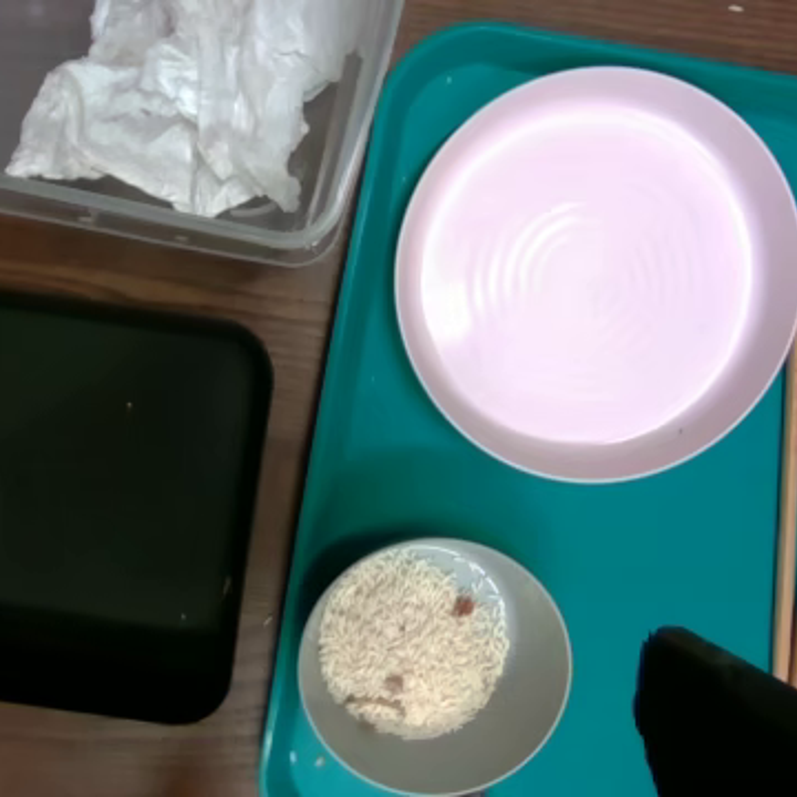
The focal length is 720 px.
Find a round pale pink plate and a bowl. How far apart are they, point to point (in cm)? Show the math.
Round pale pink plate: at (601, 246), depth ~ 33.6 cm
Bowl: at (459, 762), depth ~ 33.3 cm
Difference in the image plane ~ 25.0 cm
Depth difference = 33.6 - 33.3 = 0.3 cm
Total distance = sqrt(difference in the image plane**2 + depth difference**2) = sqrt(25.0**2 + 0.3**2) = 25.0 cm
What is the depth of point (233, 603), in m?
0.358
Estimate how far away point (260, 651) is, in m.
0.364
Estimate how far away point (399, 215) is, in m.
0.339
